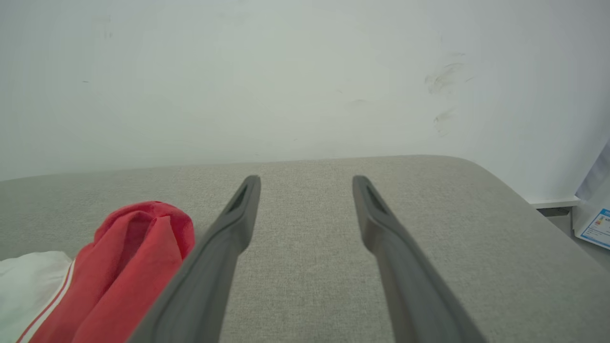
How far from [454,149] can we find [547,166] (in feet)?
1.051

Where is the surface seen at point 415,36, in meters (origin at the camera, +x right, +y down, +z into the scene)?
(0.235, -0.276, 0.479)

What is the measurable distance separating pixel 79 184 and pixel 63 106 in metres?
0.289

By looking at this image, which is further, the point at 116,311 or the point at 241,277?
the point at 241,277

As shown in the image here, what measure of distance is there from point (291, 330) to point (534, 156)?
81.3 cm

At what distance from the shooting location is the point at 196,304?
57 millimetres

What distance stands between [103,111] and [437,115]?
0.823 metres

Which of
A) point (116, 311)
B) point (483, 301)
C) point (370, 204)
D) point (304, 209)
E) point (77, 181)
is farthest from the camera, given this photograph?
point (77, 181)

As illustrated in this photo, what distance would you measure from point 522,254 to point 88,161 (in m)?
0.934

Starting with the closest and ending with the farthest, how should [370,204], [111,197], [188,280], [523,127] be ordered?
[188,280]
[370,204]
[111,197]
[523,127]

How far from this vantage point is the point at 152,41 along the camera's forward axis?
484 millimetres

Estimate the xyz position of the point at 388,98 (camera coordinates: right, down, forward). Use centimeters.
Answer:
(20.1, -16.4, 54.4)

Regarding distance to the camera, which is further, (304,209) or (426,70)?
(426,70)

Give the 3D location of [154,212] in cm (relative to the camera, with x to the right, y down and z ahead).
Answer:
(-14.8, 4.4, 22.8)

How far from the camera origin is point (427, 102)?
54.8cm

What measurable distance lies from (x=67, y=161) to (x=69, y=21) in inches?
14.83

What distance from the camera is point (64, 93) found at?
1.758ft

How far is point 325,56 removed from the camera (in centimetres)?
49.9

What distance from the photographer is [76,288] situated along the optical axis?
16.7cm

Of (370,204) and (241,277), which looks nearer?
(370,204)

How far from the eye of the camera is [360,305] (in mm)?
206

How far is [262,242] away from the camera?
0.877 feet

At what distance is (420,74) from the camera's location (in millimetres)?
516
